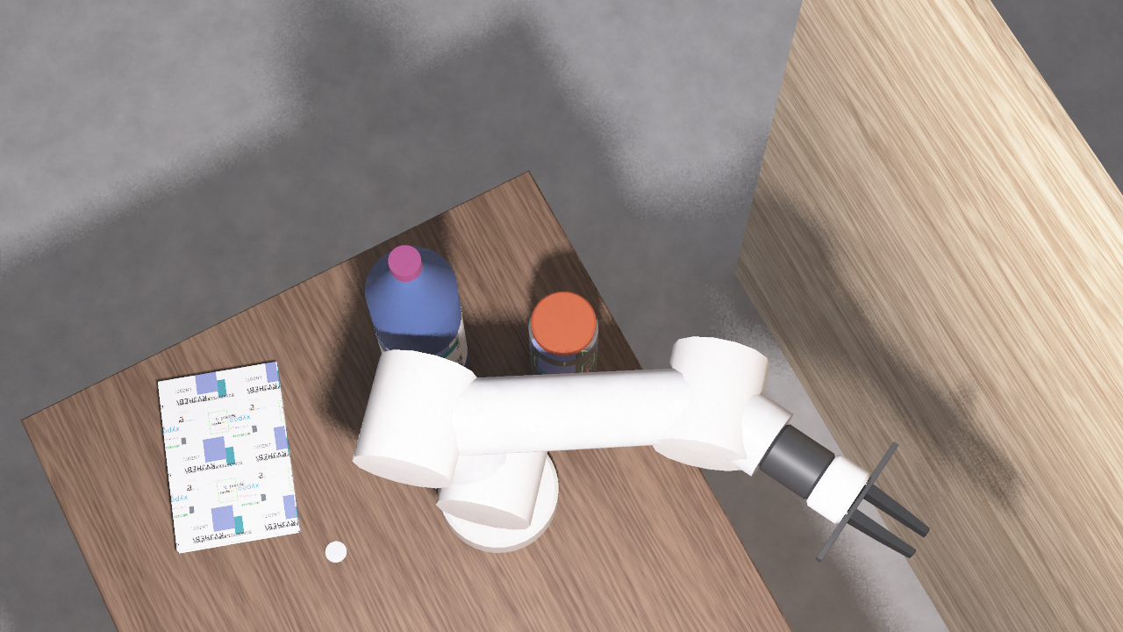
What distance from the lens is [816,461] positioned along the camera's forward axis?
1.759 m

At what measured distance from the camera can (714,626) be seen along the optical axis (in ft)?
6.293

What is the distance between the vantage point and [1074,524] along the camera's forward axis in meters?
2.051

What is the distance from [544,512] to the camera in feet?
6.301

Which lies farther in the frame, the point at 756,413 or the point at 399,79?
the point at 399,79

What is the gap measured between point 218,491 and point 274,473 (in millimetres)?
59

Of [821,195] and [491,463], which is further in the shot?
[821,195]

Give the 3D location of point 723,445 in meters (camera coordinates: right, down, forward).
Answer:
(0.150, 0.120, 1.746)

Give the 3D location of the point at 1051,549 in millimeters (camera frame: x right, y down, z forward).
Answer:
(560, 266, 2155)

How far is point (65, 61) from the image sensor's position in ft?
9.882

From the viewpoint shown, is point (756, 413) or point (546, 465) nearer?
point (756, 413)

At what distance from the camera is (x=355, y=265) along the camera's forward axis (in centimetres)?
204.4

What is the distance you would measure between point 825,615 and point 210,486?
110.2 centimetres

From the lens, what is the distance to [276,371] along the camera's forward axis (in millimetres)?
1995

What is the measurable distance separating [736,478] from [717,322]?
24.5cm

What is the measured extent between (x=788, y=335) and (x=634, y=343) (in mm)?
238

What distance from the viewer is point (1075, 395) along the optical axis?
188.0 cm

